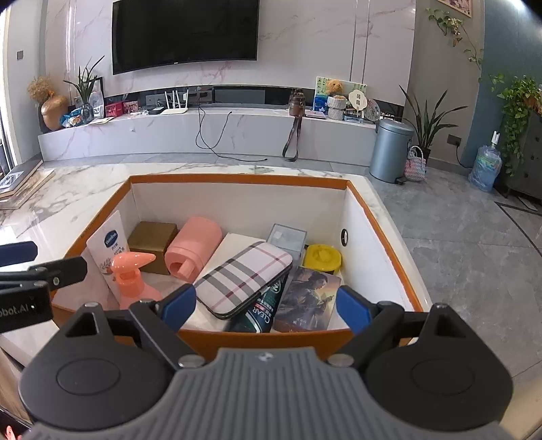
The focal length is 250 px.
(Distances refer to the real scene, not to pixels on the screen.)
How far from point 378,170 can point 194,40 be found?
1.620 metres

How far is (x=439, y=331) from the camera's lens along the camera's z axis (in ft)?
0.233

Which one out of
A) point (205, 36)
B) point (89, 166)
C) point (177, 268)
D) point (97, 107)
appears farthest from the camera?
point (97, 107)

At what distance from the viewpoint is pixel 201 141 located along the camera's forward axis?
1.729 meters

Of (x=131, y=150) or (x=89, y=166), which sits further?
(x=131, y=150)

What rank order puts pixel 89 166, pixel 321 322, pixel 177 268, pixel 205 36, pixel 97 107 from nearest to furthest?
pixel 321 322, pixel 177 268, pixel 89 166, pixel 205 36, pixel 97 107

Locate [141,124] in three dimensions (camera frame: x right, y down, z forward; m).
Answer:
(-0.954, -0.793, 1.657)

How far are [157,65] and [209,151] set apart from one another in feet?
2.773

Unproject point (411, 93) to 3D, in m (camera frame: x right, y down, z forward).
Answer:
(1.172, -1.088, 1.600)

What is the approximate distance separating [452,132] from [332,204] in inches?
90.11

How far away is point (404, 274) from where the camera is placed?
0.178m

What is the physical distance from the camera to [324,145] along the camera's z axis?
66.94 inches

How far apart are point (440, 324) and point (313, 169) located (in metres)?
1.650

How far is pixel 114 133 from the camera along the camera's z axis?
5.571 ft

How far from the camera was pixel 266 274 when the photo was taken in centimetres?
25.1

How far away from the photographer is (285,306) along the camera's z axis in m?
0.258

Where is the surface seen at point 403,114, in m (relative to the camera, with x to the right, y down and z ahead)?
(1.120, -0.927, 1.710)

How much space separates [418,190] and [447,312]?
5.859 ft

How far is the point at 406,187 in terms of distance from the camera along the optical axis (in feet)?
5.019

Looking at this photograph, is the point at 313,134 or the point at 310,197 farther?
the point at 313,134

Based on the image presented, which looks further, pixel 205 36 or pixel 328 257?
pixel 205 36

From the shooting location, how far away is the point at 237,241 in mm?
338

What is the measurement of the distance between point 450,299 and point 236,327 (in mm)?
951
